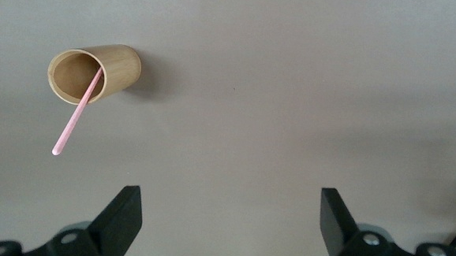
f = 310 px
Relative to the camera, the cup seen at (72, 68) sits at a depth of 46.2cm.
Centering the tool tip on the cup seen at (72, 68) calls for a sideways translation of 26.3cm to the left.
